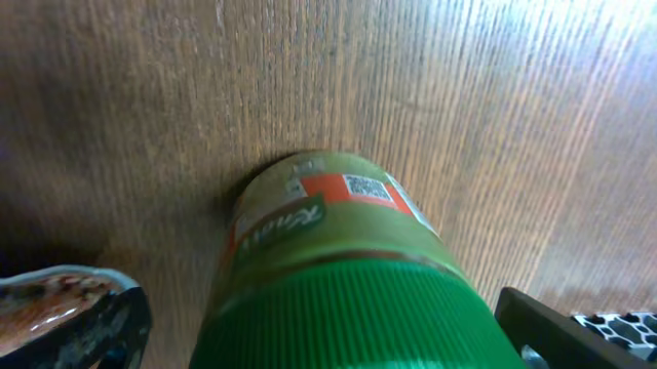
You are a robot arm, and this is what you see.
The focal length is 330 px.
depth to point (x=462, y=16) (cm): 10.3
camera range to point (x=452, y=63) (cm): 10.9
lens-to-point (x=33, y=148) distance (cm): 10.5
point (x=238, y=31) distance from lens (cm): 9.8
